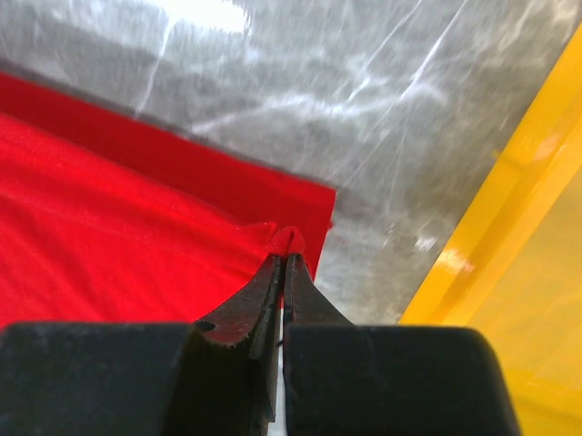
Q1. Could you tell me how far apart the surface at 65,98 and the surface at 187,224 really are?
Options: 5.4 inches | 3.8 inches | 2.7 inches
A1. 3.8 inches

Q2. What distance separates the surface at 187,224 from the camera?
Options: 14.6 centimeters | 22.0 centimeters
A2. 22.0 centimeters

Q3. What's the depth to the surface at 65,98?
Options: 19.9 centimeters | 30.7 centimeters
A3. 19.9 centimeters

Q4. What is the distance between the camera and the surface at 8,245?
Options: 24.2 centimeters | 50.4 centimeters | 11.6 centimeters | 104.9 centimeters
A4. 24.2 centimeters

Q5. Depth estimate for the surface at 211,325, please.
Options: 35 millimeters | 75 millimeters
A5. 75 millimeters

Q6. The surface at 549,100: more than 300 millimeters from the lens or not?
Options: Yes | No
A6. No

